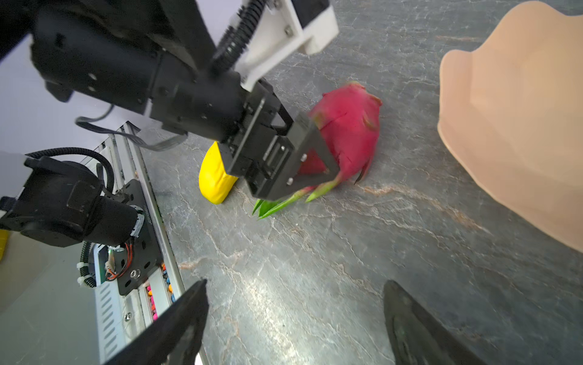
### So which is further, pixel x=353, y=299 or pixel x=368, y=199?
Pixel x=368, y=199

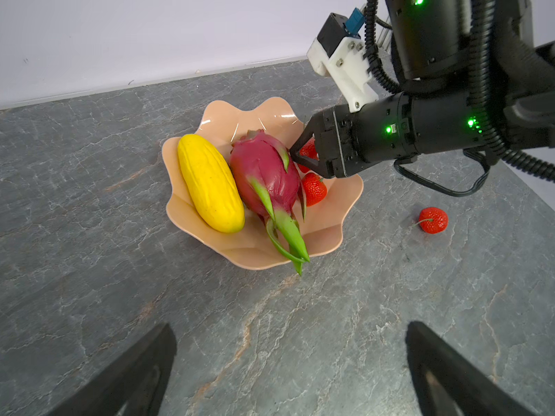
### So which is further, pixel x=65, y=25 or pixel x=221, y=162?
Pixel x=65, y=25

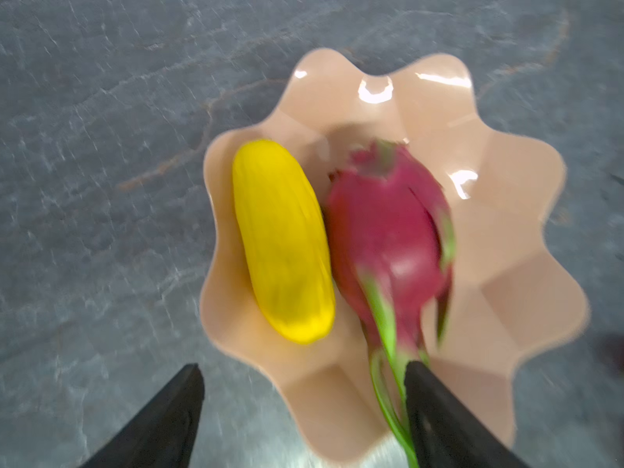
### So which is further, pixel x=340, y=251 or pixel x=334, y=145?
Pixel x=334, y=145

